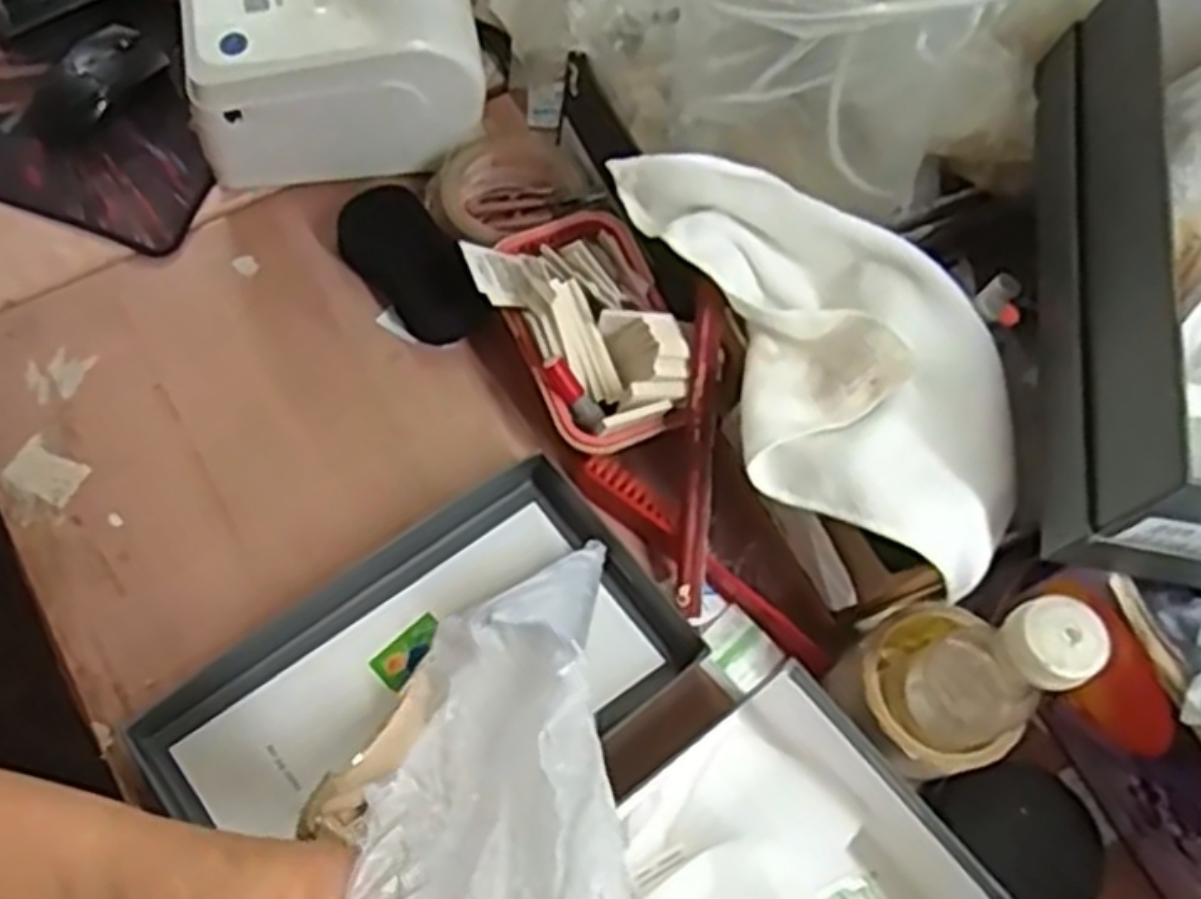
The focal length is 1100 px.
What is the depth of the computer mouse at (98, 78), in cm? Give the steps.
Endpoints: (33, 133), (148, 35)
True size ≈ 11.3 cm
Size in the image = √((148 − 33)² + (133 − 35)²) = 151 px
Distance = focal length × true size / size in the image = 1100 × 11.3 / 151 = 82.3 cm
